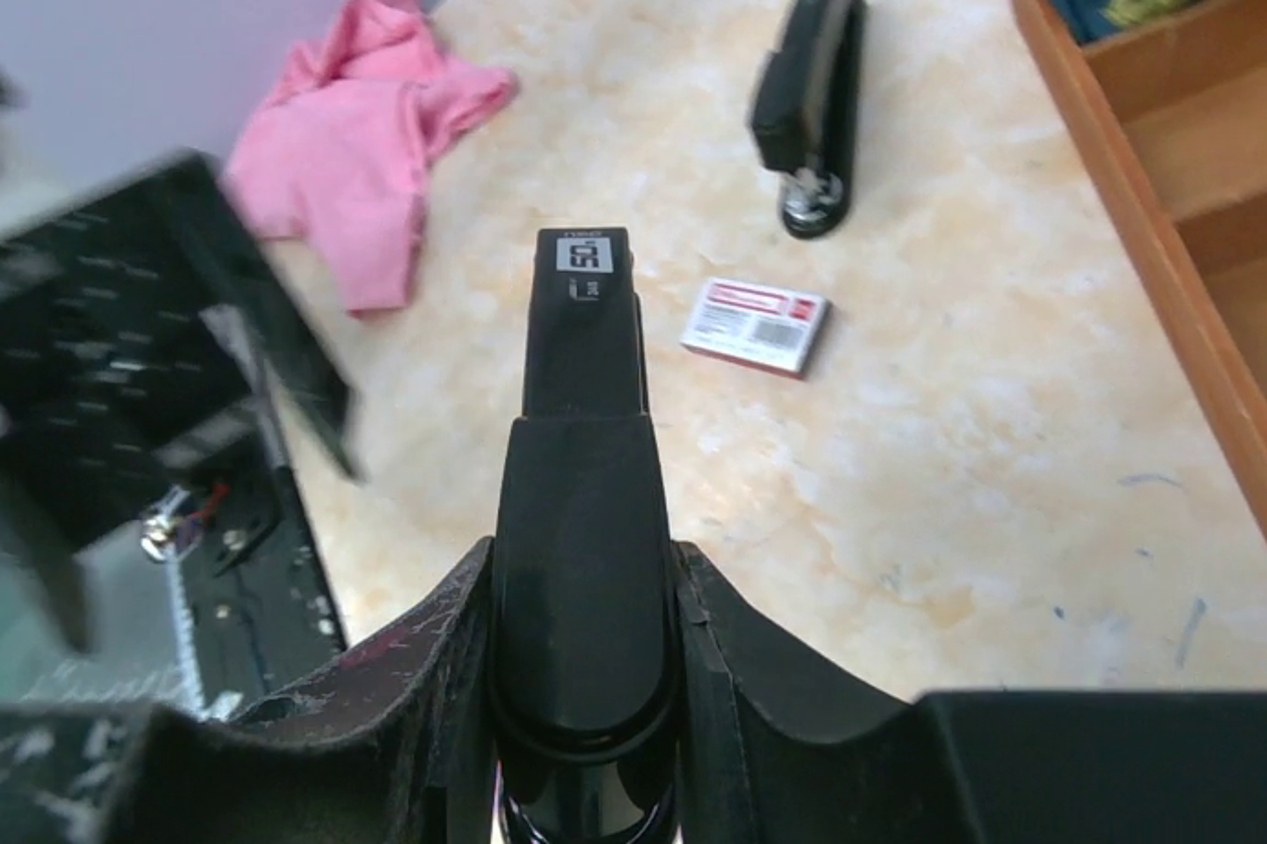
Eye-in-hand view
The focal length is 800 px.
* **the small white-and-red box seen at (x=758, y=321) span across:** 4 cm.
* **the pink cloth seen at (x=374, y=101) depth value:** 63 cm.
